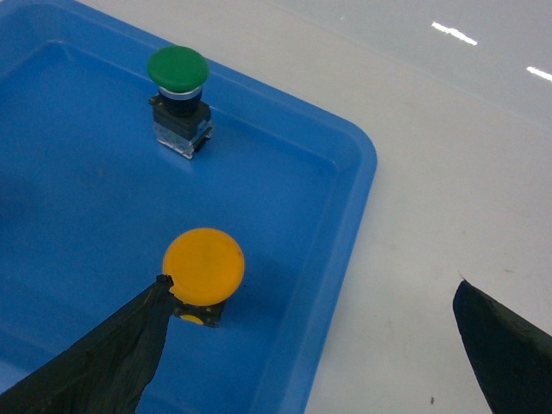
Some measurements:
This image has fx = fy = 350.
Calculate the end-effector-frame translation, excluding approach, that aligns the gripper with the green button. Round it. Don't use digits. Left: eight centimetres, up: four centimetres
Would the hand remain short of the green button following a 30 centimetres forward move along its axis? No
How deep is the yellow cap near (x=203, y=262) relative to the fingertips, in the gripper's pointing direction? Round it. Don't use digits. Five centimetres
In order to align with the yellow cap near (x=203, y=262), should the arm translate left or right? Left
